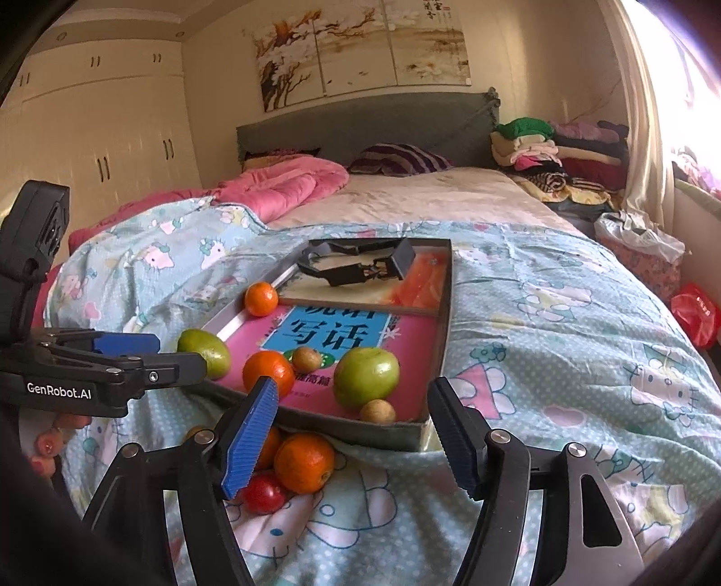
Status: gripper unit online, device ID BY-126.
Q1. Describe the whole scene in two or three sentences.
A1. A bedroom is seen past the black jaws of a gripper, with a bed covered partly by a light blue patterned cloth. On the bed is a shallow tray holding round fruit and a pink and blue sheet with Chinese writing, and more fruit lies in front of it. Behind are a padded headboard, a floral picture on the wall, white cupboards and a pile of folded clothes or fabric.

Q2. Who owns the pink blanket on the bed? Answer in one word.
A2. Unknown

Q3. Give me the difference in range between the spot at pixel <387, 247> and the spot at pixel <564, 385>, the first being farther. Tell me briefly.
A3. 9.0 inches.

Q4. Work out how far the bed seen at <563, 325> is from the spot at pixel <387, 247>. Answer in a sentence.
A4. I'd say 10.4 inches.

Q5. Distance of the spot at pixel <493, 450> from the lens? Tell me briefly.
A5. 2.7 inches.

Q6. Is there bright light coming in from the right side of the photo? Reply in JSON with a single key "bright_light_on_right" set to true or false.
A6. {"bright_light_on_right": true}

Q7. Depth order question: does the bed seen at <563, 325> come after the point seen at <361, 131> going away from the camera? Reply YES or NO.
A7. NO

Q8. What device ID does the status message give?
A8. It is BY-126.

